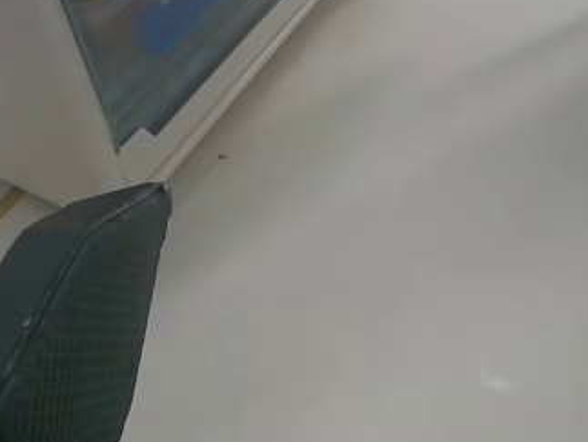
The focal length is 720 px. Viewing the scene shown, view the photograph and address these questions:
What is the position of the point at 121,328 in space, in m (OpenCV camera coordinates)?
(-0.019, 0.012, 0.084)

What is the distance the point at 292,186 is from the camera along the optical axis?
0.362 metres

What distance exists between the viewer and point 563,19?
1.396 ft

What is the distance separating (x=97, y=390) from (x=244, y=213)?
0.275 metres

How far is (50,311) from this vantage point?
68mm

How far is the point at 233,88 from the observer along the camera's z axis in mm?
372

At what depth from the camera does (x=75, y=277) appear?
0.237ft

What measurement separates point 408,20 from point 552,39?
88 millimetres

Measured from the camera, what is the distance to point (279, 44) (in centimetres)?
40.1

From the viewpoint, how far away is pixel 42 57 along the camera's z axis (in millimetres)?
257

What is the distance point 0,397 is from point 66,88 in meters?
0.224

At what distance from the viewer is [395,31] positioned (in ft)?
1.401

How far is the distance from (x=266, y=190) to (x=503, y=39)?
0.586ft

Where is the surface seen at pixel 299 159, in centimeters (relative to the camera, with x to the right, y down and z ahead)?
(0.3, -3.2, 37.2)

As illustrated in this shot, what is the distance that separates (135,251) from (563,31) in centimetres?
39.6

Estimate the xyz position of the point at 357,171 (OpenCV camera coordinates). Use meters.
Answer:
(0.033, -0.025, 0.367)

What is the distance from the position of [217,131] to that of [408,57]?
0.400 feet

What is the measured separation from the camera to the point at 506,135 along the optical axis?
375 millimetres
